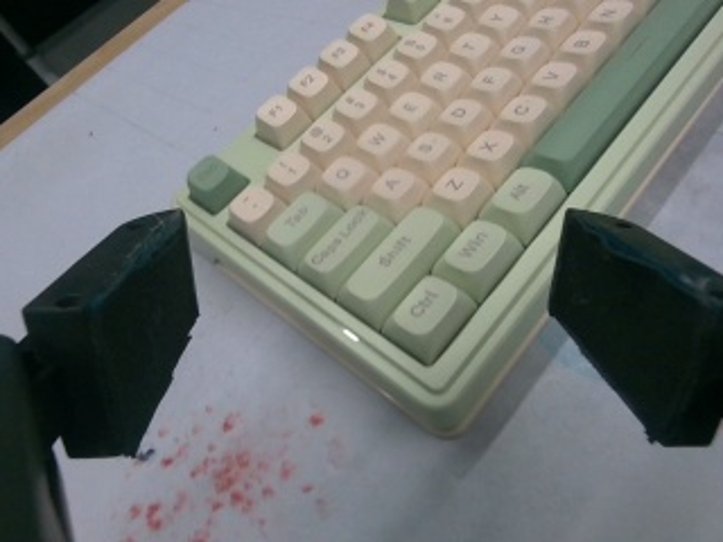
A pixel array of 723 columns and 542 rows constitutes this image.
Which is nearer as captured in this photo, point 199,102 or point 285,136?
point 285,136

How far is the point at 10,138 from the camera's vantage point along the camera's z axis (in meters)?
0.389

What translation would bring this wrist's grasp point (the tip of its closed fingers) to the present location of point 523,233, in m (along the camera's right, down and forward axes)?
(0.046, -0.006, 0.038)

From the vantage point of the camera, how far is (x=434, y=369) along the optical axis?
0.133 m

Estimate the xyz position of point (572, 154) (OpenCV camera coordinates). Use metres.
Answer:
(0.065, -0.036, 0.152)

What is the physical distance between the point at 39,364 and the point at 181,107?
0.872 feet

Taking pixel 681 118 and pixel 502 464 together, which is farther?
pixel 681 118

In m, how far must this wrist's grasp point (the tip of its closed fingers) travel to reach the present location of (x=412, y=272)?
0.040

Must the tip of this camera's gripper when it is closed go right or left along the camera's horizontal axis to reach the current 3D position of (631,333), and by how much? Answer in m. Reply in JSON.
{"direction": "right", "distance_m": 0.044}

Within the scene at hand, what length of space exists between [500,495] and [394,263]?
0.229ft

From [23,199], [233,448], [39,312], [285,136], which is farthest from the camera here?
[23,199]

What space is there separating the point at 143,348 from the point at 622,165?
146 mm

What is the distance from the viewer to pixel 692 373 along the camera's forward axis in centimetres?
7.3

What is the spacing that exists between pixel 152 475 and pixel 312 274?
88 millimetres

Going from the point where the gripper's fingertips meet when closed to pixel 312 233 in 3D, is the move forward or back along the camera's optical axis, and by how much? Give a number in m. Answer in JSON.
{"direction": "forward", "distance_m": 0.056}

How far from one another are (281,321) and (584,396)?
10.5cm

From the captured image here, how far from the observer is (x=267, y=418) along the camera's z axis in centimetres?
16.4

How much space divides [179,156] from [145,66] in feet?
0.420

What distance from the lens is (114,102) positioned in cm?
33.2

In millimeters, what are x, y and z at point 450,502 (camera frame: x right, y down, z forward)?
(24, 63, 134)

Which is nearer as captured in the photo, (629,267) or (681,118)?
(629,267)

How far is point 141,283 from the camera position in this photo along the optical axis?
8.2 cm

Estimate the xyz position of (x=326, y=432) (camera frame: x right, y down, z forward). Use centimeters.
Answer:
(-1.1, 5.1, 15.5)

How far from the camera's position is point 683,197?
0.538 ft

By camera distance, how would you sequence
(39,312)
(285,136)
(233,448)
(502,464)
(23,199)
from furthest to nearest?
1. (23,199)
2. (285,136)
3. (233,448)
4. (502,464)
5. (39,312)

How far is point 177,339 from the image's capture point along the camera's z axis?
95mm

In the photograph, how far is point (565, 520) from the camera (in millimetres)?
124
